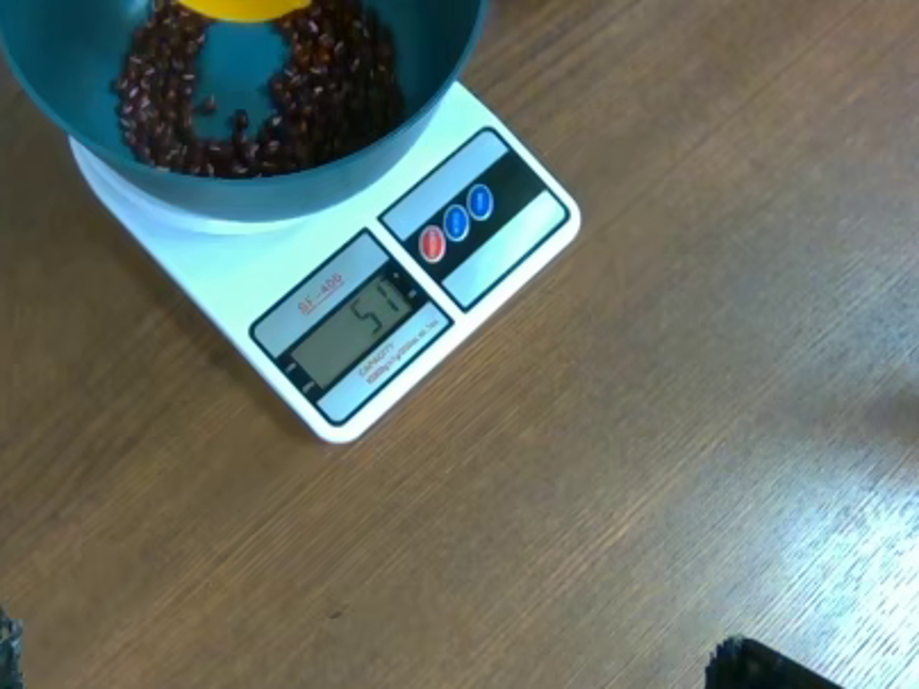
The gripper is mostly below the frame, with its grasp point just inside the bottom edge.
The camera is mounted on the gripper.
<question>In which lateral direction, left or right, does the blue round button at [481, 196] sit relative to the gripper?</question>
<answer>It's right for the blue round button at [481, 196].</answer>
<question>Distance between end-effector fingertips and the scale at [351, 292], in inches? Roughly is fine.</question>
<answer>roughly 9 in</answer>
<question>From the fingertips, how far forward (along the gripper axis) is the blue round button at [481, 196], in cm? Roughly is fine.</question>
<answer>It's 26 cm.</answer>
